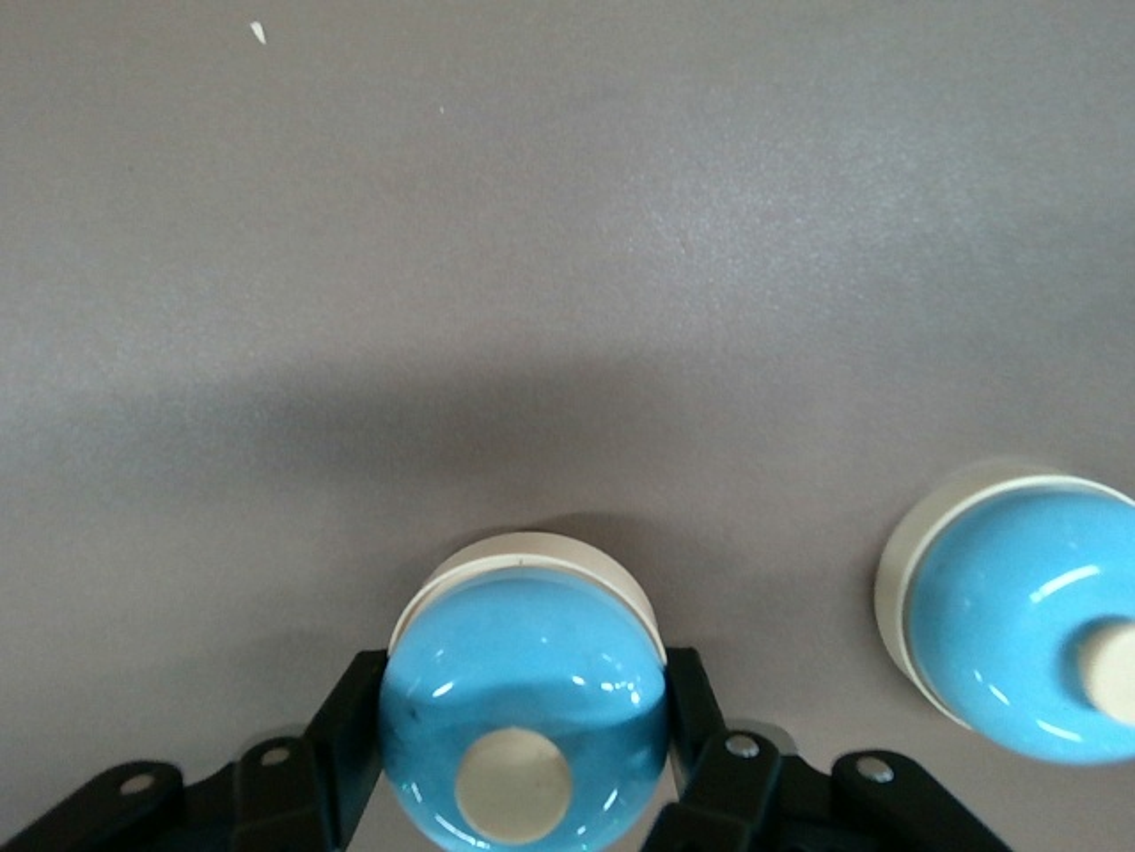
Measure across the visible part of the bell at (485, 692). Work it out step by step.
Real size ≈ 5.3 cm
Edges: (380, 692), (665, 692)
Size in pixels = 665 − 380 = 285 px
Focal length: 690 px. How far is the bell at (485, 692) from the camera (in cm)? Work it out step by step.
Distance from the camera = focal length × real size ÷ size in pixels = 690 × 5.3 ÷ 285 = 12.8 cm
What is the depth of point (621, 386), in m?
0.164
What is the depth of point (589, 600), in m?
0.130
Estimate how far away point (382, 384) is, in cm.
16.7
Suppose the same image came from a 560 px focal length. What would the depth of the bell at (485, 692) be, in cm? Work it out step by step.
Distance from the camera = focal length × real size ÷ size in pixels = 560 × 5.3 ÷ 285 = 10.4 cm
